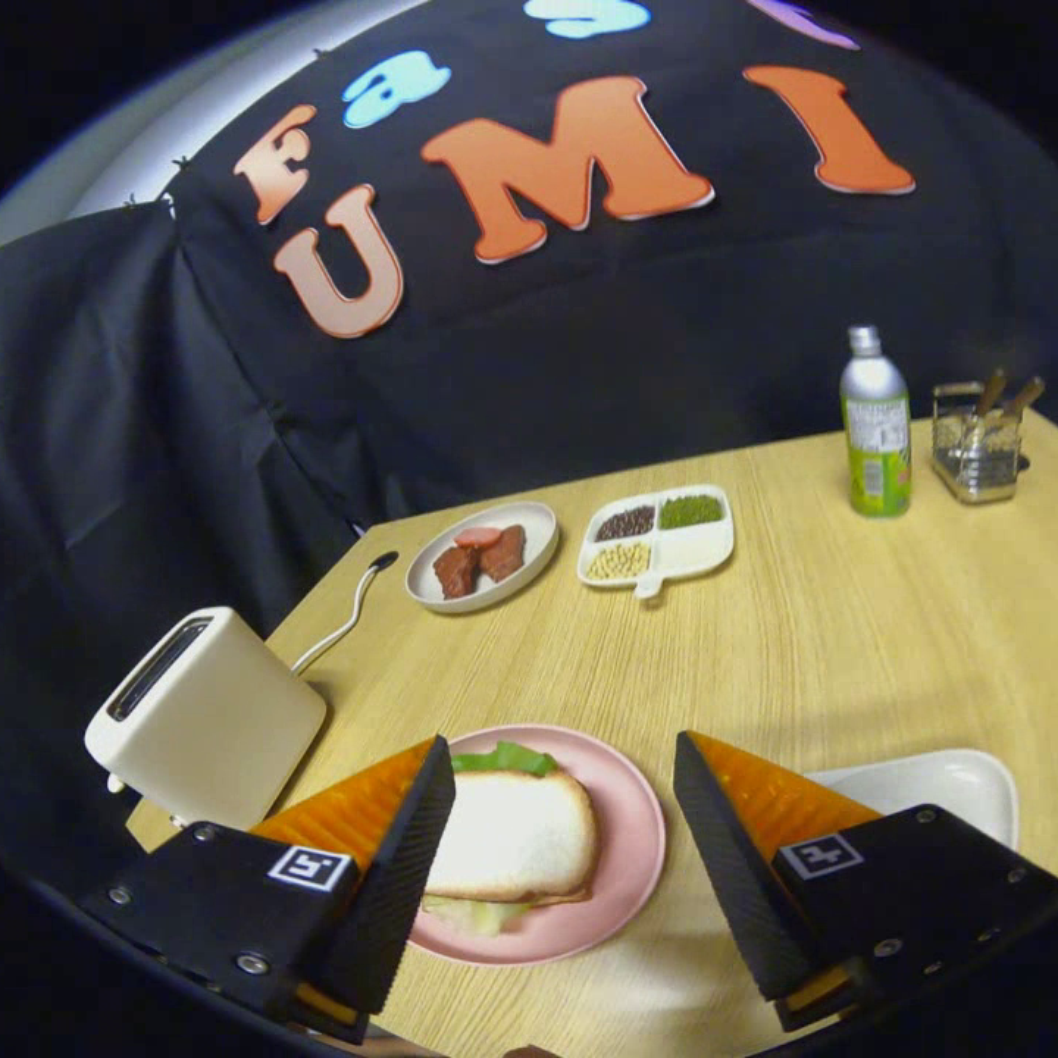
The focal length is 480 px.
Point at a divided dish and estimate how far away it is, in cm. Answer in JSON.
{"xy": [657, 535], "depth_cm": 49.0}
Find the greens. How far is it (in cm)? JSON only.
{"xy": [504, 758], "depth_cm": 28.5}
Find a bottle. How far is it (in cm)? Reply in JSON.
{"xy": [876, 426], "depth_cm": 32.8}
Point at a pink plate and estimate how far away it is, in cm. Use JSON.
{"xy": [634, 838], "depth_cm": 21.9}
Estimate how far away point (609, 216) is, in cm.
50.4
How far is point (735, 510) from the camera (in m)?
0.505
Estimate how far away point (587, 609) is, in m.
0.453
